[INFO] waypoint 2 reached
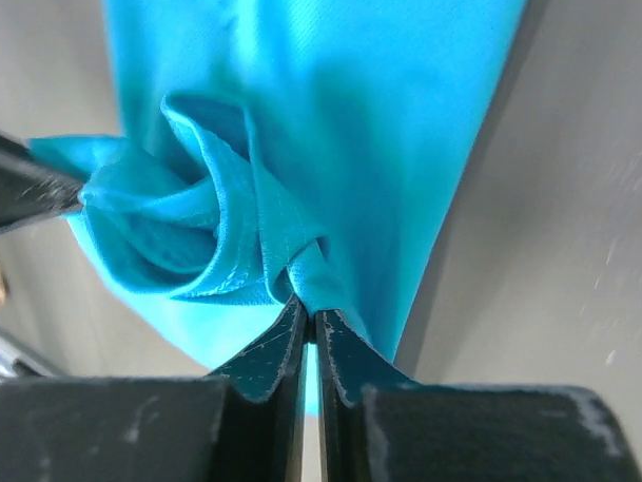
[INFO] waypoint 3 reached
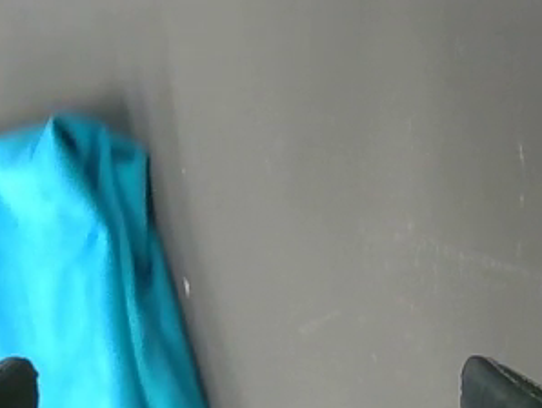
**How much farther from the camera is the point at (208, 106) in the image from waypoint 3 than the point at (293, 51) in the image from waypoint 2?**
11.6 cm

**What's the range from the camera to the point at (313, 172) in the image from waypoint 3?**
approx. 24.9 cm

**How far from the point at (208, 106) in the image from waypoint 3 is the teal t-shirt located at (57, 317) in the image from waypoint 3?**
approx. 12.0 cm

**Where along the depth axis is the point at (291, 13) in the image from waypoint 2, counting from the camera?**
approx. 15.6 cm

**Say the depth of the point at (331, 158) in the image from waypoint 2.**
approx. 17.5 cm

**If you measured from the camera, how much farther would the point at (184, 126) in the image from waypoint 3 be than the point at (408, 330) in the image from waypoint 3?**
approx. 5.5 cm

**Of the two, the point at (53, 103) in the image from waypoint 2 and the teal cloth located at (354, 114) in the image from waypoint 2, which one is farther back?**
the point at (53, 103) in the image from waypoint 2

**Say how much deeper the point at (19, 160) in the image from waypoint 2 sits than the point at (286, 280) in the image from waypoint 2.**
approx. 2.9 cm

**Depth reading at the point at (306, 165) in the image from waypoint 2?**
approx. 17.9 cm

